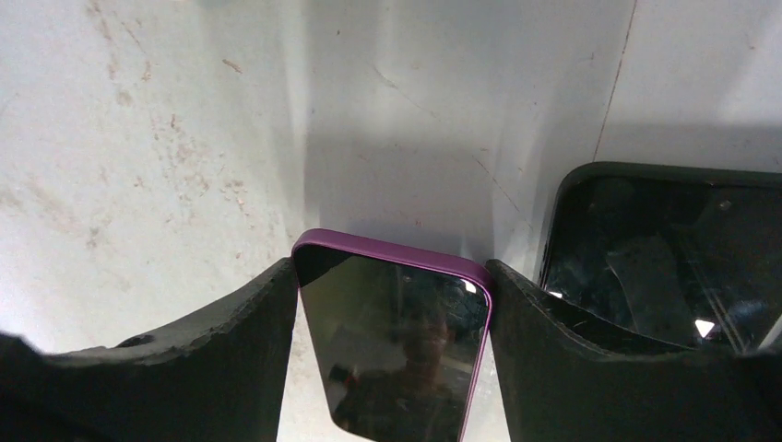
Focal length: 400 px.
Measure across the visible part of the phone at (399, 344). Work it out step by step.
Real size ≈ 7.1 cm
Edge pixels: (309, 326), (479, 361)
Size in pixels = sqrt((479 - 309)^2 + (361 - 326)^2) = 174 px
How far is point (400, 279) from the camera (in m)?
0.142
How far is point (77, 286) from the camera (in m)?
0.225
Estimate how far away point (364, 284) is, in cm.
14.6
